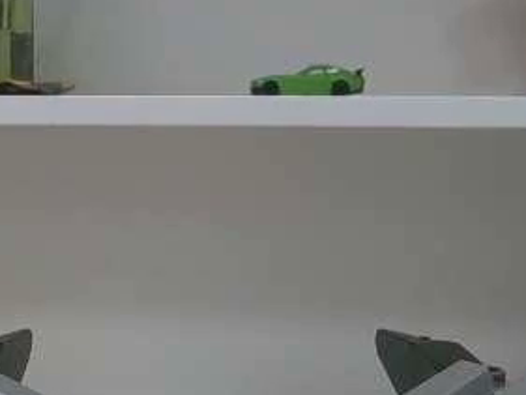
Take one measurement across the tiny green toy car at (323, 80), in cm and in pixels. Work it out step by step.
Real size ≈ 7.8 cm
Endpoints: (255, 80), (364, 80)
Size in the image = 364 - 255 = 109 px
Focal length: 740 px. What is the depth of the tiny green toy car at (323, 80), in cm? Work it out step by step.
Distance from the camera = focal length · real size / size in the image = 740 · 7.8 / 109 = 53.0 cm
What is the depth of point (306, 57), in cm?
67.0
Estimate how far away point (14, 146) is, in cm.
71.0
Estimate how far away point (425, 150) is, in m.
0.668
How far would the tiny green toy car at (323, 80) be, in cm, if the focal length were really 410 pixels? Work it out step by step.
Distance from the camera = focal length · real size / size in the image = 410 · 7.8 / 109 = 29.3 cm
